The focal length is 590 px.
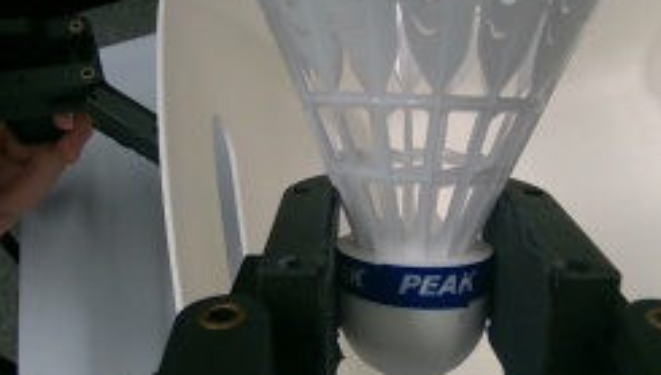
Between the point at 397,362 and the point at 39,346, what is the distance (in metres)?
0.270

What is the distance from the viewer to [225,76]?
0.222 metres

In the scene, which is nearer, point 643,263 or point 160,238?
point 643,263

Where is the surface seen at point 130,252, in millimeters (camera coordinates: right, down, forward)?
(-106, 34, 316)

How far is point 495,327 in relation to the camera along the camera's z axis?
9.1 cm

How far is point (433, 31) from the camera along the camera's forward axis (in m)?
0.072

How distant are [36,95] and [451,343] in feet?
0.628

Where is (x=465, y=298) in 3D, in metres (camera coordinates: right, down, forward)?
(0.020, 0.017, 0.088)

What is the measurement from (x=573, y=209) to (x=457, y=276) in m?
0.223

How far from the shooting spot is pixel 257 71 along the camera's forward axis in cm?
24.3

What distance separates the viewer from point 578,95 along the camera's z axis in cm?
31.2

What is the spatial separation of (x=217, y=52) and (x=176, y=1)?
2.7 cm

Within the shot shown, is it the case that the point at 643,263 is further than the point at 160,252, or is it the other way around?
the point at 160,252

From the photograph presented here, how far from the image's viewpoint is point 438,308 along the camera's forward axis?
8.7 cm

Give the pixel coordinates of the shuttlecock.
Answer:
[416,109]

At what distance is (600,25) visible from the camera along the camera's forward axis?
0.962ft

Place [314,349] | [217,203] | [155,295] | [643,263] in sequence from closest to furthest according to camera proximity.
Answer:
[314,349], [217,203], [643,263], [155,295]

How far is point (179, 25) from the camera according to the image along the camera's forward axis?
0.643 feet
